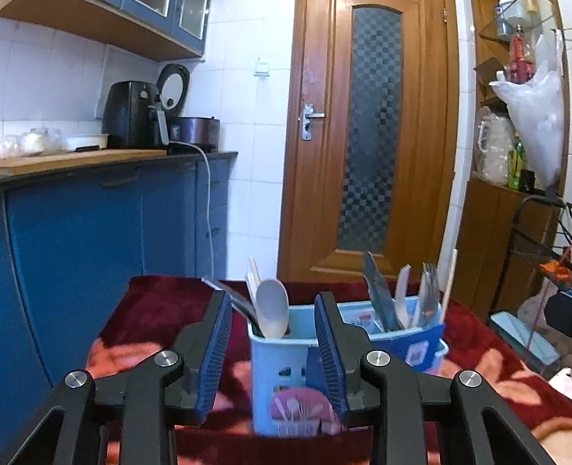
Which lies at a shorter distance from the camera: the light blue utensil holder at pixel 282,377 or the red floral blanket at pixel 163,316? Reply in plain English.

Comparing how far the light blue utensil holder at pixel 282,377 and the red floral blanket at pixel 163,316 are from the camera, the nearer is the light blue utensil holder.

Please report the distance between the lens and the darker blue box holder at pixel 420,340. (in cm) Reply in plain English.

From the lens, the darker blue box holder at pixel 420,340 is about 22.6 centimetres away.

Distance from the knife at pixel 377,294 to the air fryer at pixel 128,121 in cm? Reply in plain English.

The distance of the air fryer at pixel 128,121 from the knife at pixel 377,294 is about 109.2 centimetres.

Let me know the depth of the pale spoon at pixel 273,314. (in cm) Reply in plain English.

The distance between the lens and the pale spoon at pixel 273,314 is 25.4 centimetres.

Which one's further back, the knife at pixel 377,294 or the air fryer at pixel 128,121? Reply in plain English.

Comparing the knife at pixel 377,294 with the air fryer at pixel 128,121, the object at greater depth is the air fryer.

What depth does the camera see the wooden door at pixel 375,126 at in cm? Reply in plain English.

The depth of the wooden door at pixel 375,126 is 140.2 centimetres.

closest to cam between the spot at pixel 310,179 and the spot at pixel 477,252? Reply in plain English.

Between the spot at pixel 477,252 and the spot at pixel 310,179, the nearer to the camera turns out to be the spot at pixel 477,252.

